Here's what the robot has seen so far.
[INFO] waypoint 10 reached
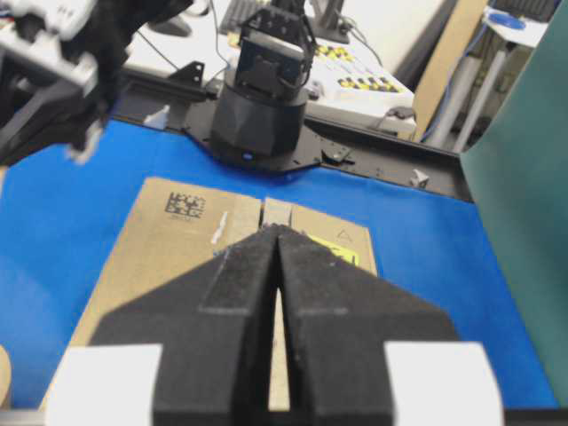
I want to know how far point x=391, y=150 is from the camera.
Somewhere near 96.9 cm.
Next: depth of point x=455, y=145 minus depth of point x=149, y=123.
Roughly 193.5 cm farther from the camera.
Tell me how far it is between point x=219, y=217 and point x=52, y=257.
18.5 cm or so.
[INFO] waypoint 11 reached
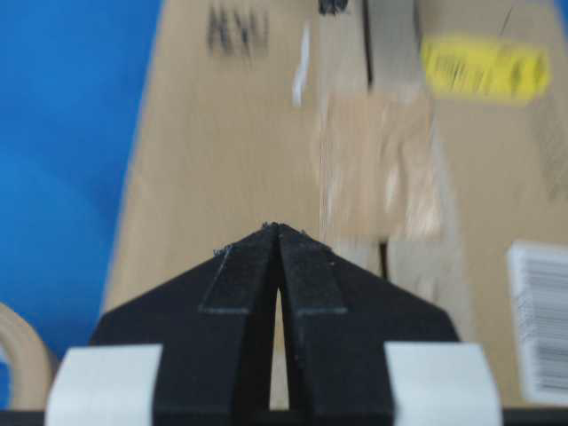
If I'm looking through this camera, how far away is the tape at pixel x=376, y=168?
Roughly 25.9 cm.
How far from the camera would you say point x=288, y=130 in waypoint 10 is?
Its depth is about 79.0 cm.
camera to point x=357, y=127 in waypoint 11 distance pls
It's about 27.1 cm away.
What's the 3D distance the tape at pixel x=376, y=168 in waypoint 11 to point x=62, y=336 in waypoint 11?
roughly 20.5 cm
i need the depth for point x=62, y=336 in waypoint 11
33.2 cm or so.
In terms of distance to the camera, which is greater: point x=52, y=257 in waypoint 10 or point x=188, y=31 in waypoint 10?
Probably point x=188, y=31 in waypoint 10.
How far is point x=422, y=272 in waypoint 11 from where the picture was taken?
23.4 cm or so.
